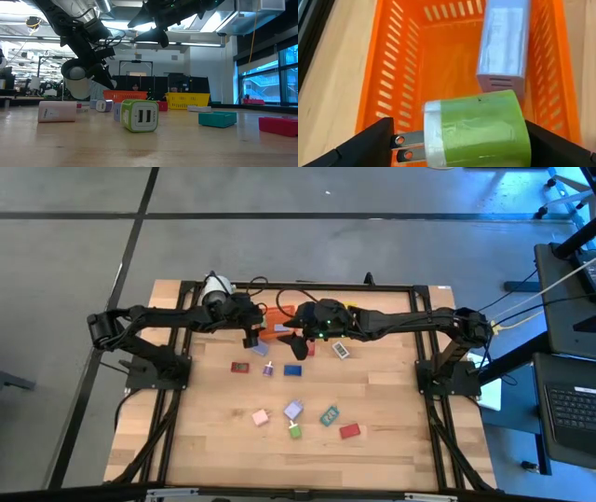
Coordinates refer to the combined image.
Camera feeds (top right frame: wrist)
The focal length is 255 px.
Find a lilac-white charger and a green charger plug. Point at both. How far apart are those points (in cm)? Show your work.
Lilac-white charger: pixel (502, 35), depth ~ 14.8 cm
Green charger plug: pixel (475, 149), depth ~ 8.6 cm
Difference in the image plane ~ 5.8 cm
Depth difference = 14.8 - 8.6 = 6.2 cm
Distance = sqrt(difference in the image plane**2 + depth difference**2) = sqrt(5.8**2 + 6.2**2) = 8.5 cm
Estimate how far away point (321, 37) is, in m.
0.264
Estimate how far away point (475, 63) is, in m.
0.197
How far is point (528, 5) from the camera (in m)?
0.150
